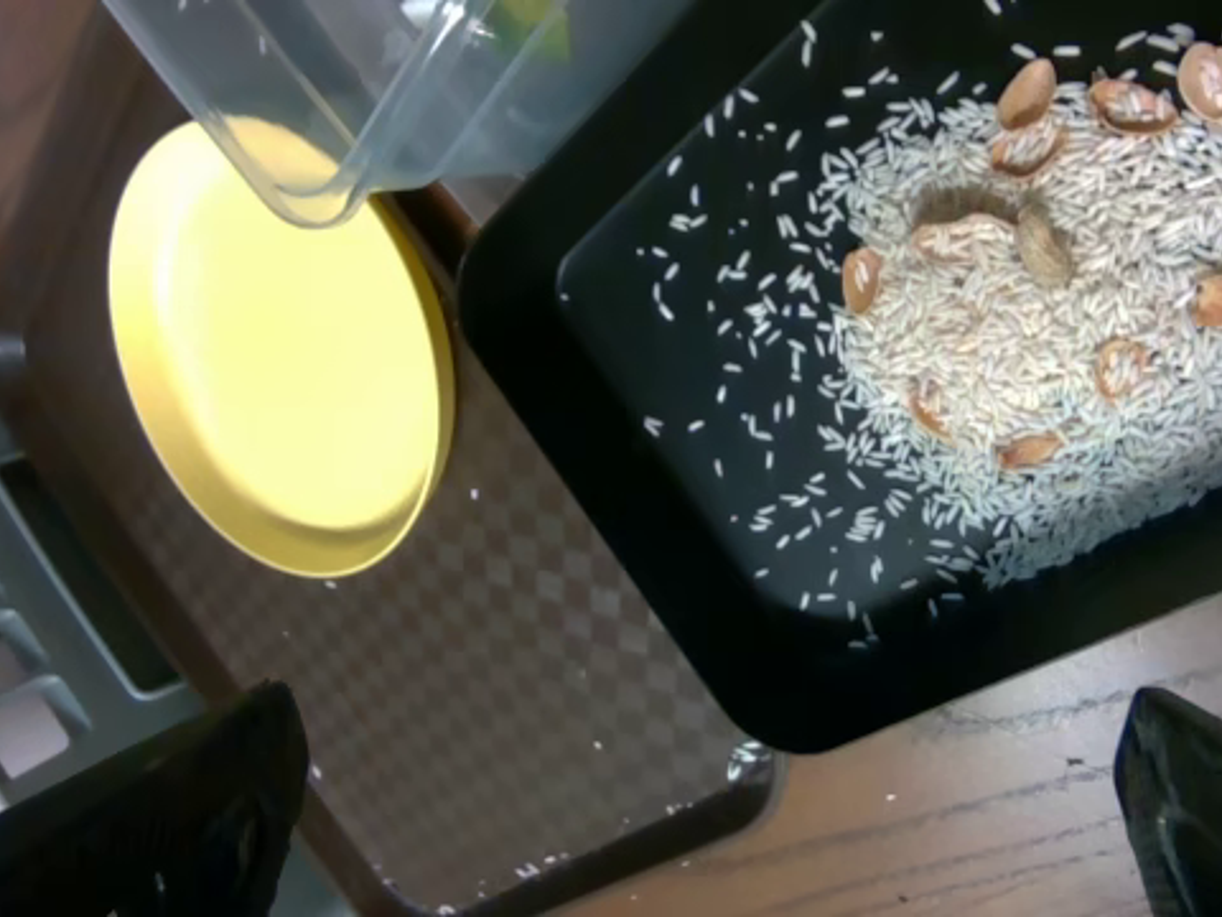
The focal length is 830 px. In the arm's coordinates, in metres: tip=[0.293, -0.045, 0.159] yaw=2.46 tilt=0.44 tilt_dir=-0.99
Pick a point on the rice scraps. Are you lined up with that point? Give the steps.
Rice scraps: pixel (1090, 332)
Going straight down, the gripper lands at: (938, 421)
Offset right in the image ≈ 0.037 m
Offset up in the image ≈ 0.029 m
Image right, in the arm's axes = (cos(yaw), sin(yaw)) = (cos(2.46), sin(2.46)) = (-0.777, 0.630)
Image up, in the arm's axes = (-sin(yaw), cos(yaw)) = (-0.630, -0.777)
Move = offset right × image right + offset up × image up = 0.037 × (-0.777, 0.630) + 0.029 × (-0.630, -0.777) = (-0.047, 0.001) m
Goal = tip + move = (0.293, -0.045) + (-0.047, 0.001) = (0.246, -0.044) m
Distance to move = √((-0.047)² + 0.001²) = 0.047 m
Lined up (within 0.02 m)? 0.047 ≥ 0.02, so no
